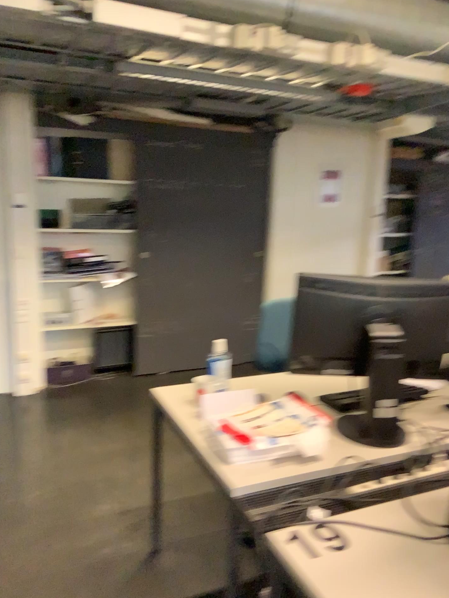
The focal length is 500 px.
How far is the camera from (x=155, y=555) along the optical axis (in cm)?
215

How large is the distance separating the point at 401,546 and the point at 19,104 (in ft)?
12.1

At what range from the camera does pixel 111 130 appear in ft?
13.5

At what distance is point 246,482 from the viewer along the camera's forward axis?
1.42m

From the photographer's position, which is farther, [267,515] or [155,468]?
[155,468]

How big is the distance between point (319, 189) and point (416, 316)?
326cm

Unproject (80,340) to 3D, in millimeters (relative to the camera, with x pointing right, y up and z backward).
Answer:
(-1254, -362, -4380)

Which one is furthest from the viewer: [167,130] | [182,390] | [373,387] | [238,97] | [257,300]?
[257,300]

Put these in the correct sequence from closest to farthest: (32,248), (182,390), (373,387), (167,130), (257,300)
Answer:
1. (373,387)
2. (182,390)
3. (32,248)
4. (167,130)
5. (257,300)

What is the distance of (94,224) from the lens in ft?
13.6

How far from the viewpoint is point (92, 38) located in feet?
6.85

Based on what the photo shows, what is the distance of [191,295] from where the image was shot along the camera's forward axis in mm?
4470

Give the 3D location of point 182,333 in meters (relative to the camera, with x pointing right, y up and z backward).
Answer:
(-0.38, -0.31, -4.49)

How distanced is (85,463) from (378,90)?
2.68 metres

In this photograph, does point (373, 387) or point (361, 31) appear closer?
point (373, 387)

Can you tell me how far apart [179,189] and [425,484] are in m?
3.30

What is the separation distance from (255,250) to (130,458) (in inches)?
92.9

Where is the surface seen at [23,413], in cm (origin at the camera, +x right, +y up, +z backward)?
(-140, -80, -350)

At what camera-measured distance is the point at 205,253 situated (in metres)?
4.45

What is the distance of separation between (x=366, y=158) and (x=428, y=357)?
142 inches

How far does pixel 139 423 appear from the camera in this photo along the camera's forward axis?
3451 mm

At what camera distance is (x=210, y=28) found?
79.7 inches

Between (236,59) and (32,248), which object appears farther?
(32,248)
